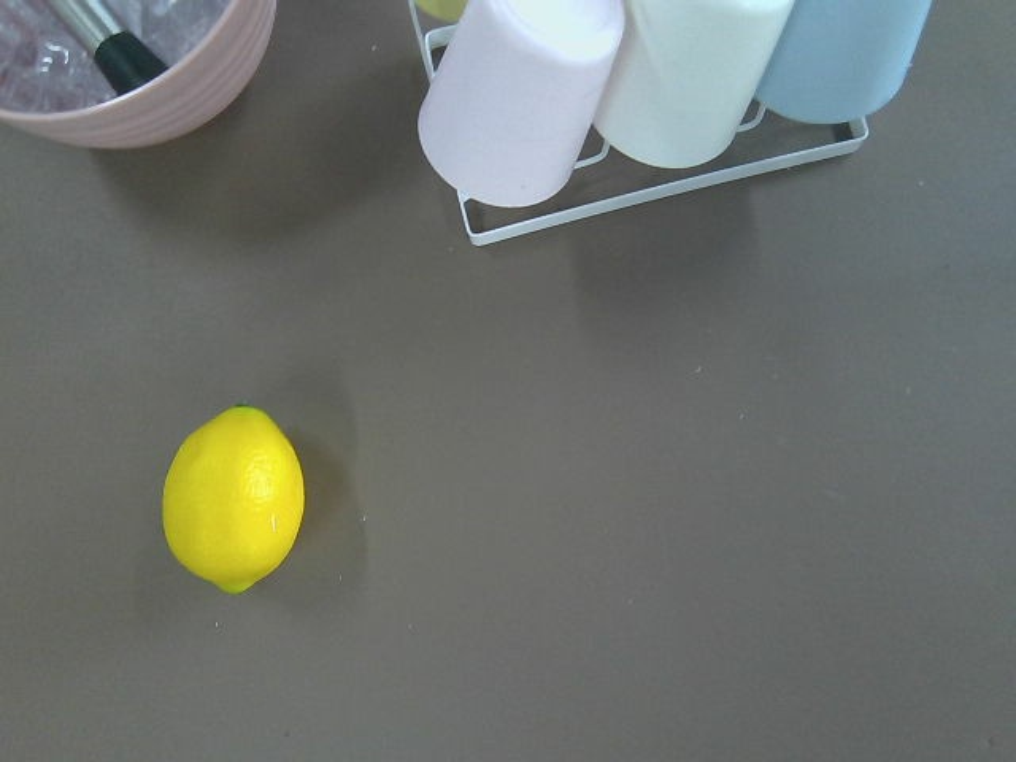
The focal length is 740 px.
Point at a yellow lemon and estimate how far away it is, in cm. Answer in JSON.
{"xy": [234, 480], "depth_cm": 35.3}
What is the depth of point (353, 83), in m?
0.454
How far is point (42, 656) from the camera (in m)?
0.403
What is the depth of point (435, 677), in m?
0.387
